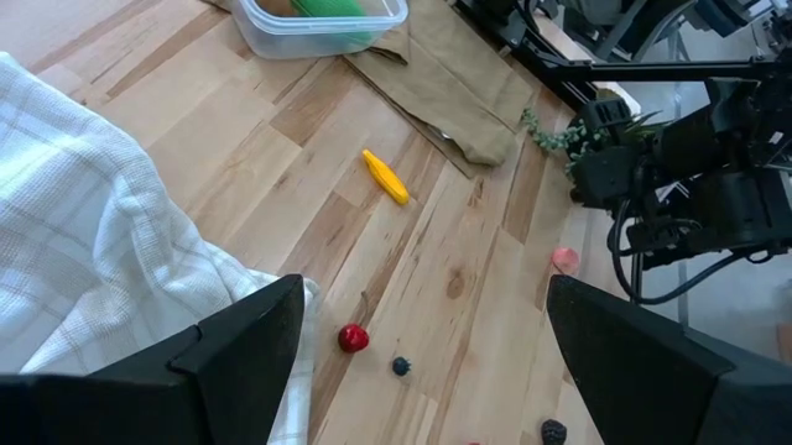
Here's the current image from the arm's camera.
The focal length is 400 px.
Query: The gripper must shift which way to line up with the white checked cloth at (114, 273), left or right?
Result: left
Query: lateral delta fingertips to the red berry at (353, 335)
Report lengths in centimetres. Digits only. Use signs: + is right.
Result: -4.6
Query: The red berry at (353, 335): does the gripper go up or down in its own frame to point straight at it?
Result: down
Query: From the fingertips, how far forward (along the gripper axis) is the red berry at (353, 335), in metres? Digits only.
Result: 0.167
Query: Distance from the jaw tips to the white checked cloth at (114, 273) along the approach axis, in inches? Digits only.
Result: 4.3
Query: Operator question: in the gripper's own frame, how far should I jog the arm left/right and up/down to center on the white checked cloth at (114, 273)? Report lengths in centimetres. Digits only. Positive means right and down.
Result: (-17.5, 4.9)
